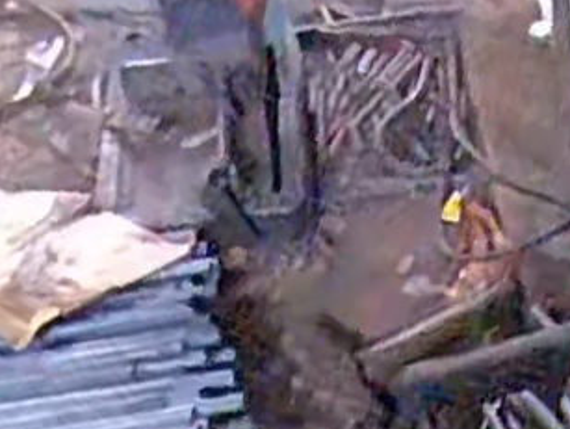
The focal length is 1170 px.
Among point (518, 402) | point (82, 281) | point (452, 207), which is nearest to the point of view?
point (518, 402)

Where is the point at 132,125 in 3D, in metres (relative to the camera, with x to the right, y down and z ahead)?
(-0.198, -0.117, 1.589)

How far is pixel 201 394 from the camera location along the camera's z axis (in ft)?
3.617

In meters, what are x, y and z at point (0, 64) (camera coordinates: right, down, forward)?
(-0.409, -0.218, 1.783)

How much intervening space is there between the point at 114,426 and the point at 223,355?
138 millimetres

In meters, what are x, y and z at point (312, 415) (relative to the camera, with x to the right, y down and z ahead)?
(0.027, 0.192, 1.126)

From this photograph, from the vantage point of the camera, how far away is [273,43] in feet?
5.479

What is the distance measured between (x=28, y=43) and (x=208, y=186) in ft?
2.034

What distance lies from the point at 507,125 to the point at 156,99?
0.481 m

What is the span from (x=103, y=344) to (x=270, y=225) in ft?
0.987

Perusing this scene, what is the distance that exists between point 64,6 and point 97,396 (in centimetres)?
105.9

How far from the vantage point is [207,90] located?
4.401ft

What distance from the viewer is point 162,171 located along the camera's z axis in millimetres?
1489

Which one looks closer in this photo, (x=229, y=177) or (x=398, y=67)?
(x=229, y=177)

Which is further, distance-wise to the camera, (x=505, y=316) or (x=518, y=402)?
(x=505, y=316)

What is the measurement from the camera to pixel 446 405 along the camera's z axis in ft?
3.525

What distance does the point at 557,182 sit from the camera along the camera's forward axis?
1.463 m

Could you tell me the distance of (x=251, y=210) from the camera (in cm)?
139.9

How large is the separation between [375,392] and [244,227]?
0.329 meters

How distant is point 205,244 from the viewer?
4.506 ft

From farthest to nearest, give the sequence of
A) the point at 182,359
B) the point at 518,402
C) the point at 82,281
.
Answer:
1. the point at 82,281
2. the point at 182,359
3. the point at 518,402

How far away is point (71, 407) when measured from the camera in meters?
1.099
